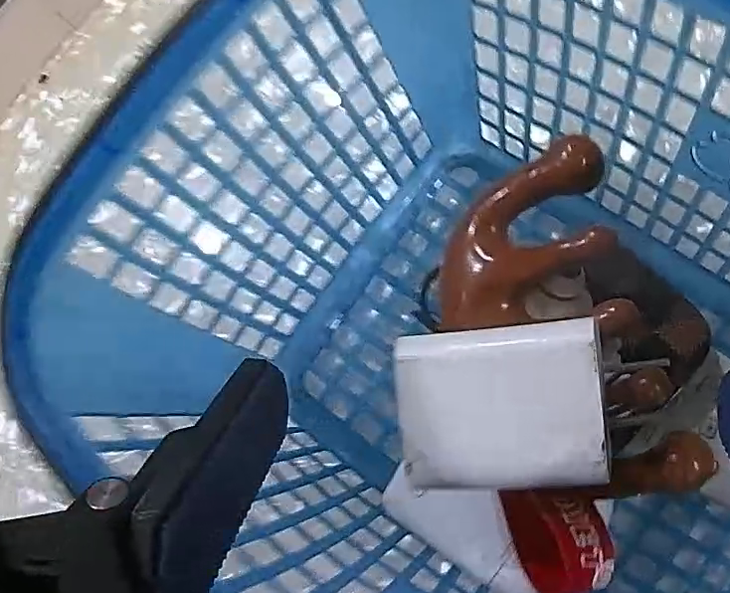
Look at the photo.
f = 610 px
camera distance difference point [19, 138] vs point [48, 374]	224mm
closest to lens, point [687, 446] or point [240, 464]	point [240, 464]
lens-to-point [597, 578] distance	141mm
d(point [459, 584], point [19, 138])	375mm
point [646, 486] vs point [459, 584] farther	point [459, 584]
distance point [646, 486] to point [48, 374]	150mm
